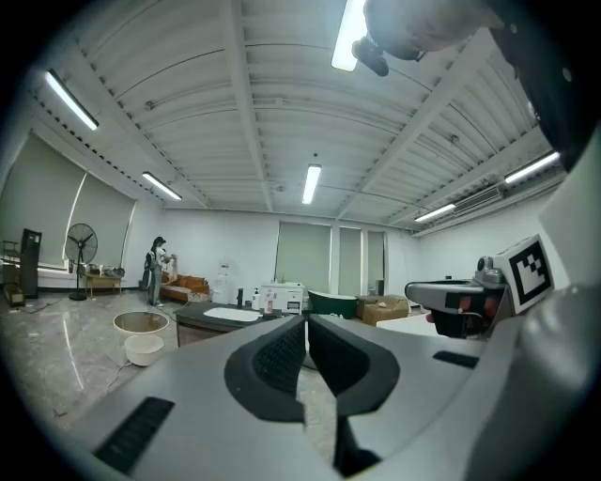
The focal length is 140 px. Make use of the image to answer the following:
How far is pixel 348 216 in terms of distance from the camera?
12.887 ft

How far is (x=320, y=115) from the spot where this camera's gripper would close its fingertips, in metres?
1.934

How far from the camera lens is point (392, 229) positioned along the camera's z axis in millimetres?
4220

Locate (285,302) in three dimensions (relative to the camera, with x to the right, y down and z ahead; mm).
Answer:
(-372, 1398, 3092)

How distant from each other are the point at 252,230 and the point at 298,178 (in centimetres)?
201.1

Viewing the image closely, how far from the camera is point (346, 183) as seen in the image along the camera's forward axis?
263.5cm

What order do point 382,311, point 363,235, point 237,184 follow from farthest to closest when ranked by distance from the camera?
point 363,235 > point 237,184 > point 382,311

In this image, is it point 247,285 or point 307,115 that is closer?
point 307,115

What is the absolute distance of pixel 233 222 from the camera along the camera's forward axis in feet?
12.453

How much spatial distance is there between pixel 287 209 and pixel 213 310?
3170mm

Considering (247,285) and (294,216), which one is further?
(294,216)

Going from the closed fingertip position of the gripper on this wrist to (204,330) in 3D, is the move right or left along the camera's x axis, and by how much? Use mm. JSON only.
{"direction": "left", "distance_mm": 677}

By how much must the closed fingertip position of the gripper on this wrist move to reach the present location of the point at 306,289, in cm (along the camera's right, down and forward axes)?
(11.5, 128.6, 366.9)

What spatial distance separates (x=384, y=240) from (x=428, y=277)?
2081mm

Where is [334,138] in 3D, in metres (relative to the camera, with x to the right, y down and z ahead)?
(0.435, -1.375, 1.623)

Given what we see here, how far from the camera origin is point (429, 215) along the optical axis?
9.401 feet

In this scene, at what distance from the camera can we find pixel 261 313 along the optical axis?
3.669 feet

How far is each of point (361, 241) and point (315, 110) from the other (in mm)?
3671

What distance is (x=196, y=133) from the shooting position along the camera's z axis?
57.02 inches

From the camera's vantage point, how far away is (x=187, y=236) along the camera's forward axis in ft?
11.631

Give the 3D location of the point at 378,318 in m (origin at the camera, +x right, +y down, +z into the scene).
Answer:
(1.442, 1.462, 2.277)

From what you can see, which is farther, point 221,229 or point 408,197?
point 221,229

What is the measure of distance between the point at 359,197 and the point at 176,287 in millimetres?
4919

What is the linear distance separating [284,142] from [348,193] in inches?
70.56

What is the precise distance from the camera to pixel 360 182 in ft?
8.338

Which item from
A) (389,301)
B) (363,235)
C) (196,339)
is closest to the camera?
(196,339)

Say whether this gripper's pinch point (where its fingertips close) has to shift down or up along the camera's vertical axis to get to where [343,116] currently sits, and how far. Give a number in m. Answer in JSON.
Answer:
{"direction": "up", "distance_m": 1.496}
